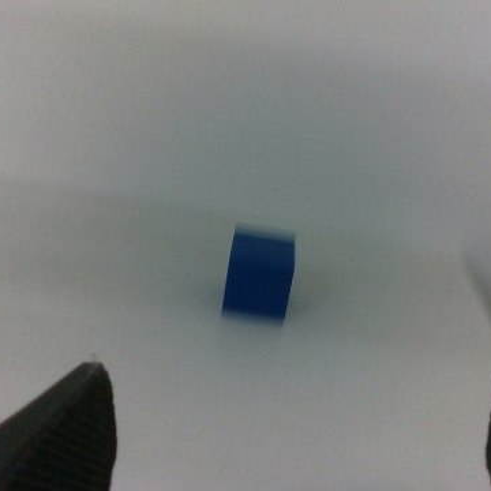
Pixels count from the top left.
Input: Estimate how much forward motion is left before the fingertips come level with the blue cube at 258,273. Roughly is fine. Spell it out.
Output: Three hundred thirty-four millimetres
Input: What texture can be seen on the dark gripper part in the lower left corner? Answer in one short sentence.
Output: It has fine ridges running across it.
Input: how far left-right is the blue cube at 258,273 relative to the hand
Roughly is fine. Spell it out.
Output: Fifteen millimetres left
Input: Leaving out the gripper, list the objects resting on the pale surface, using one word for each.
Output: Block
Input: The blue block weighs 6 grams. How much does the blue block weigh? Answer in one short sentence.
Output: The blue block weighs 6 grams.
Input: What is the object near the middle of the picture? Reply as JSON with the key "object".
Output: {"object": "blue block"}
